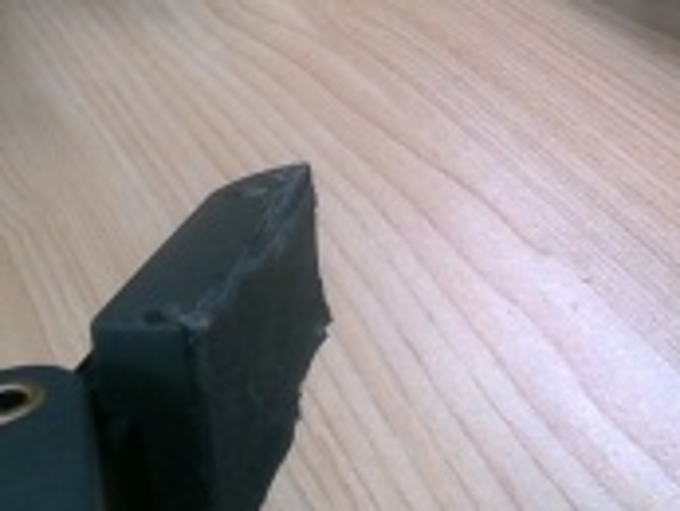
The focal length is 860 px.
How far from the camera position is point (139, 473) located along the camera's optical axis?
0.077 m

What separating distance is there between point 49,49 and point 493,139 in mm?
187

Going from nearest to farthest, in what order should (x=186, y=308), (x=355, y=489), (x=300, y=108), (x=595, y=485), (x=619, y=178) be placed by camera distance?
(x=186, y=308), (x=595, y=485), (x=355, y=489), (x=619, y=178), (x=300, y=108)

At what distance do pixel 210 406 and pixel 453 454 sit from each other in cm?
13.3

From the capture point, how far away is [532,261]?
22.0 cm

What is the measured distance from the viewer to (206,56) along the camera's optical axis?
0.312 metres

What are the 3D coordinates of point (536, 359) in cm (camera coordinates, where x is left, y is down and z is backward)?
(-4.8, 2.5, -20.4)

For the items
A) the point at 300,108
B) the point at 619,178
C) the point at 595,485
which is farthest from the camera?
the point at 300,108

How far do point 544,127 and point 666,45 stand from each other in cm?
4.8

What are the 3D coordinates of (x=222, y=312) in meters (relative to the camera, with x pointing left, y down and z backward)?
(0.009, 0.005, -0.076)

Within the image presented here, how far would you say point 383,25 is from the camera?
0.292 m

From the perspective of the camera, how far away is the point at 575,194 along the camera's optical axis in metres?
0.226

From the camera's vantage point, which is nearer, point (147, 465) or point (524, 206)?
point (147, 465)

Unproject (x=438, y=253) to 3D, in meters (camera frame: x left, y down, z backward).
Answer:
(-0.027, -0.001, -0.232)

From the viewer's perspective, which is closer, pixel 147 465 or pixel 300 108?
pixel 147 465

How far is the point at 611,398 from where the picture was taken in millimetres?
192

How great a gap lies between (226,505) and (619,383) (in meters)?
0.136

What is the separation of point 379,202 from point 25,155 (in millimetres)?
133

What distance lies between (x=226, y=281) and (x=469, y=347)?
0.141 metres

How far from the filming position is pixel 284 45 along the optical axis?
0.302 meters

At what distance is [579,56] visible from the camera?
0.254 meters

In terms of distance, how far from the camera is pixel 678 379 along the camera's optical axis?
0.618ft

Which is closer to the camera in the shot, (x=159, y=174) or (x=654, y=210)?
(x=654, y=210)
